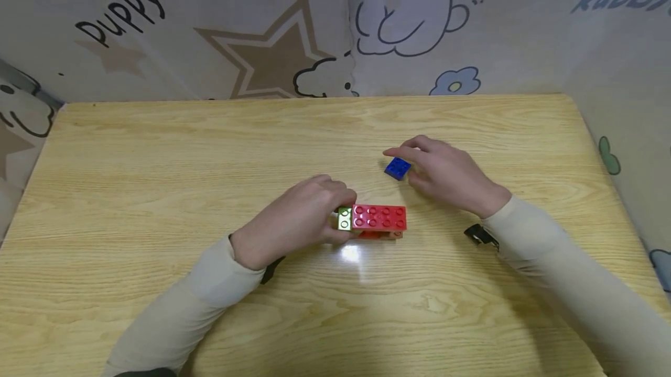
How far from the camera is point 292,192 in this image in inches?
11.06

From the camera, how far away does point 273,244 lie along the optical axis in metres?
0.251

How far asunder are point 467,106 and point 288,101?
1.136ft

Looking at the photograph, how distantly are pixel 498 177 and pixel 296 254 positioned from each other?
0.370m

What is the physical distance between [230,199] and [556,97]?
65.4 cm

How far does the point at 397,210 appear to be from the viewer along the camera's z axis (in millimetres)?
305

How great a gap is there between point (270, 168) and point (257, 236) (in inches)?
8.69

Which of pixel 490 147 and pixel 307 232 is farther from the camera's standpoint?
pixel 490 147

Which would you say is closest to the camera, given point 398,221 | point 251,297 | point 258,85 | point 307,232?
point 307,232

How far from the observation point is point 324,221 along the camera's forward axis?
274 millimetres

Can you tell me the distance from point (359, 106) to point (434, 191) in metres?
0.254

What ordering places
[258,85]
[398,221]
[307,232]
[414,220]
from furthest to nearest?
[258,85] > [414,220] > [398,221] > [307,232]

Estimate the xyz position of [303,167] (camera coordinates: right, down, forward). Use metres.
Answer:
(-0.056, -0.042, 0.448)

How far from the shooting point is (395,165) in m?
0.433

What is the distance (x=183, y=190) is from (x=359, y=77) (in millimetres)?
373

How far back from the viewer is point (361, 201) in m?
0.434

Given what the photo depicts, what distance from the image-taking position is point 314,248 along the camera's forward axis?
0.398 m

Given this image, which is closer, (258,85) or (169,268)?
(169,268)

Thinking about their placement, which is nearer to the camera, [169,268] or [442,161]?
[442,161]

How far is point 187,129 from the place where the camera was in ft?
1.544

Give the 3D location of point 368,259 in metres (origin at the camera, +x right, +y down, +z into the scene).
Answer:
(0.050, 0.120, 0.394)

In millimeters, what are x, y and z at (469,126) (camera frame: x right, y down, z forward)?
(251, -132, 485)

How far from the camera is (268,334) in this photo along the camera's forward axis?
1.163 feet
